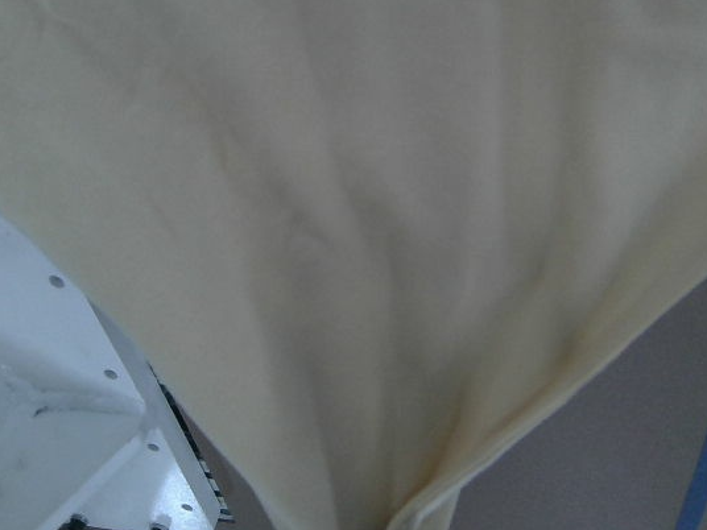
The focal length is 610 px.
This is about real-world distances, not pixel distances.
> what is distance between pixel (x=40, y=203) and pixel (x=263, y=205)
77 millimetres
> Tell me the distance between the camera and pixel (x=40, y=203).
206 millimetres
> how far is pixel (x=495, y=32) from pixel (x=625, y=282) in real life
85 millimetres
